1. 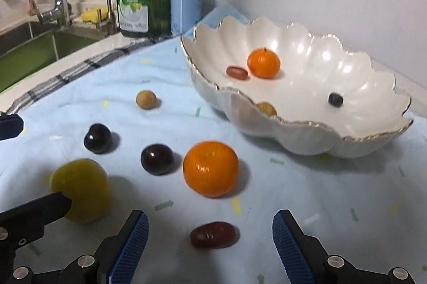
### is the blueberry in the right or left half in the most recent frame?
left

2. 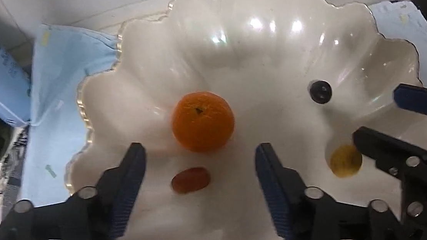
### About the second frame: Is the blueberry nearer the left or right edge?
right

